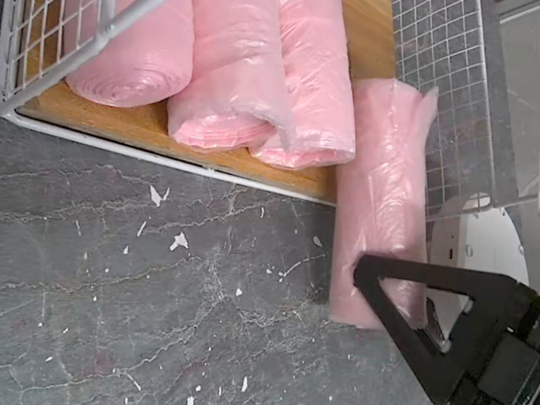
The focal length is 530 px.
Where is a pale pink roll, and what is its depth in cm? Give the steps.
Pixel: (378, 205)
Edges: (337, 201), (425, 207)
Apparent size = sqrt((425 - 337)^2 + (207 - 201)^2) = 88 px
True size: about 5.2 cm
Depth = focal length * true size / apparent size = 530 * 5.2 / 88 = 31.3 cm
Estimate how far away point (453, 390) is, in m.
0.247
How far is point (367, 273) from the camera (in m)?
0.286
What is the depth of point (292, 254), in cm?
32.5
